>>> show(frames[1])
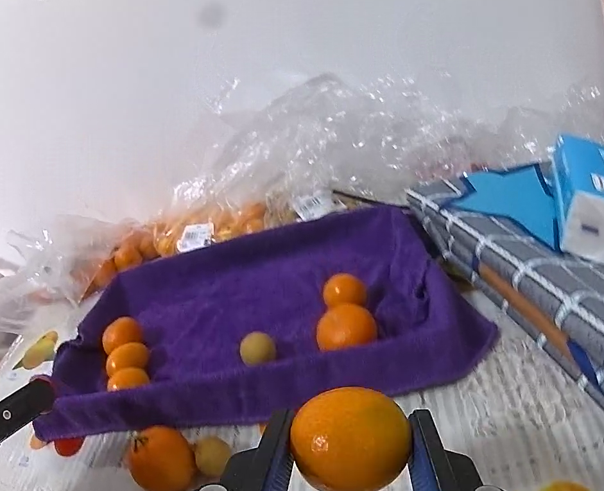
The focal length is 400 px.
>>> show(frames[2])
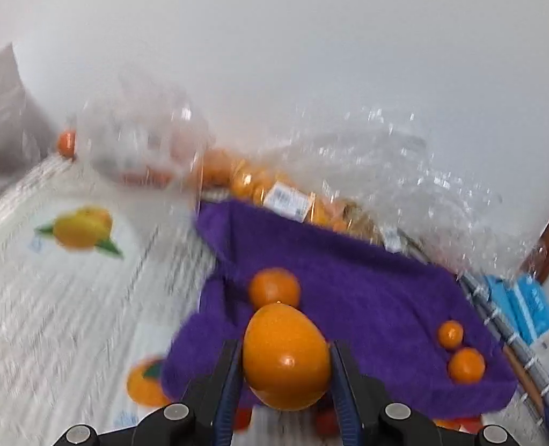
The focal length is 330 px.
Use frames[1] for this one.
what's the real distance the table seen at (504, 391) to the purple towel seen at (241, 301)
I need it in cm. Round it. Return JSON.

{"result_cm": 24}

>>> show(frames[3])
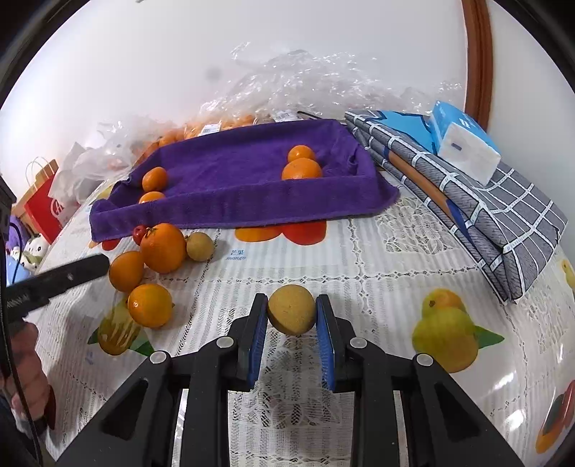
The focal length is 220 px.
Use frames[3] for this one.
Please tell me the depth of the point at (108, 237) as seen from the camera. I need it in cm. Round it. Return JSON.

{"result_cm": 21}

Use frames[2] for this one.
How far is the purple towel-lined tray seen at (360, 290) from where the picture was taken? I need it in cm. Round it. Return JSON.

{"result_cm": 36}

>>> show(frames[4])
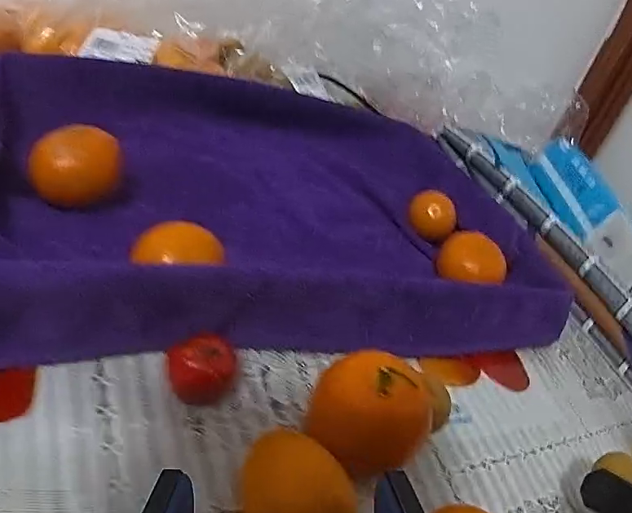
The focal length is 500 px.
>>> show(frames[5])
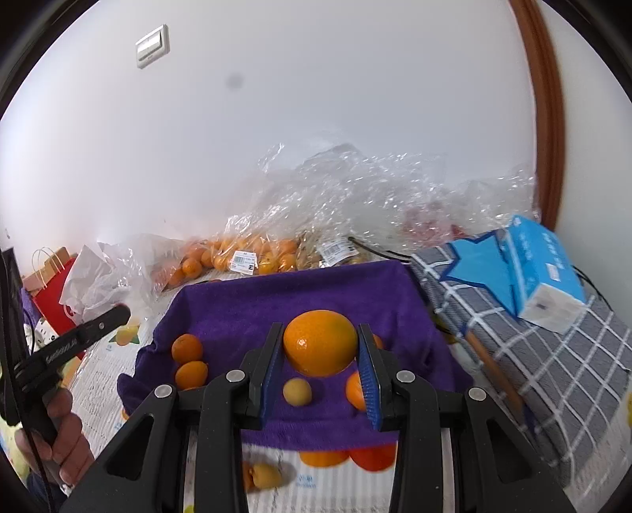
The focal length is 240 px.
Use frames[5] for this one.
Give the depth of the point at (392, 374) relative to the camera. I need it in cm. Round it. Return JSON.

{"result_cm": 8}

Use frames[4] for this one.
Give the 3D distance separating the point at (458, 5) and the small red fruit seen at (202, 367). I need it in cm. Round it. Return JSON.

{"result_cm": 55}

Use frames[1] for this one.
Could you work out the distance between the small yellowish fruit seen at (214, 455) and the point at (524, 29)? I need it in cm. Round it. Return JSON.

{"result_cm": 61}

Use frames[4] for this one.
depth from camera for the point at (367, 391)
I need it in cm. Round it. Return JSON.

{"result_cm": 15}

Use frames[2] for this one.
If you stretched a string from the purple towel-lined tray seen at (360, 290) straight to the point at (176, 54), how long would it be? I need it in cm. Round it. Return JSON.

{"result_cm": 41}

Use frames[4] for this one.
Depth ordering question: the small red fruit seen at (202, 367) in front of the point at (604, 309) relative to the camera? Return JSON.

{"result": true}

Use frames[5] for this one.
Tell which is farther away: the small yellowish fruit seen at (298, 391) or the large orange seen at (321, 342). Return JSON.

{"result": "small yellowish fruit"}

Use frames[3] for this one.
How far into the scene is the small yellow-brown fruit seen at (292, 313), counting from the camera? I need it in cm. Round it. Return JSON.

{"result_cm": 10}

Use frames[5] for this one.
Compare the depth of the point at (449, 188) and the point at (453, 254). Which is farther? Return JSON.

{"result": "point at (449, 188)"}

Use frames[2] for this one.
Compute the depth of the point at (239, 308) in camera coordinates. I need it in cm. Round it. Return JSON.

{"result_cm": 26}

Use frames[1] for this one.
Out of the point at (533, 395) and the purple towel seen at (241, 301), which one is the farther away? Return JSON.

{"result": "purple towel seen at (241, 301)"}

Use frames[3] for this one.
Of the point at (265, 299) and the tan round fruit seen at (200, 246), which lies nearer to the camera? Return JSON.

{"result": "point at (265, 299)"}

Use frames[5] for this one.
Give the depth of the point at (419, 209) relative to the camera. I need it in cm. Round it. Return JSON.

{"result_cm": 38}

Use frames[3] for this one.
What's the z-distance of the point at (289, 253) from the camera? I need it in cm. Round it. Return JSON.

{"result_cm": 18}

